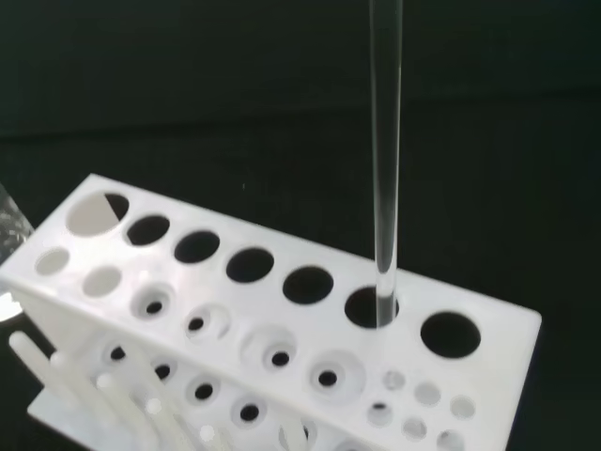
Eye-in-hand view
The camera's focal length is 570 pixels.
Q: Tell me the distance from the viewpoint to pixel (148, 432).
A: Estimated at 27.1 cm.
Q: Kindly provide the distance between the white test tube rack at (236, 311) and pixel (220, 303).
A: 0.9 cm or so.
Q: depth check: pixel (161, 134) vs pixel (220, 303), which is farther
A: Looks like pixel (161, 134).
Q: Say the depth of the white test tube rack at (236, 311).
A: I'd say 23.3 cm.
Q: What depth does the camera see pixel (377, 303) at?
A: 22.5 cm or so.
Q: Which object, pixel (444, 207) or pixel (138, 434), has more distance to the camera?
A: Pixel (444, 207) is farther.
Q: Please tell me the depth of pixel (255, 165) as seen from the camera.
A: Its depth is about 42.3 cm.
